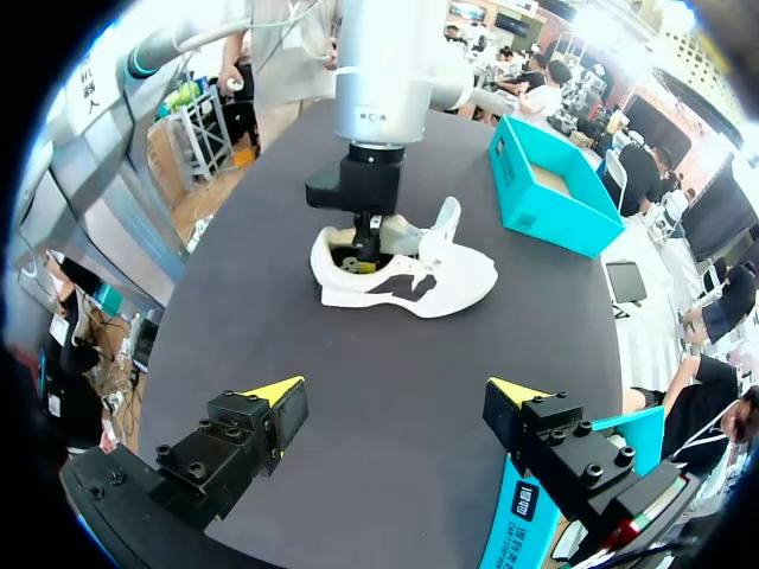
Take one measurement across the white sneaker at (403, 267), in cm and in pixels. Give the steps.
Physical span ≈ 24.1 cm
Edges: (322, 287), (474, 250)
Span in the image = √((474 − 322)² + (287 − 250)²) = 156 px
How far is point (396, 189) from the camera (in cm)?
25.1
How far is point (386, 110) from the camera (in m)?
0.179
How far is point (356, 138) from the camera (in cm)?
20.1
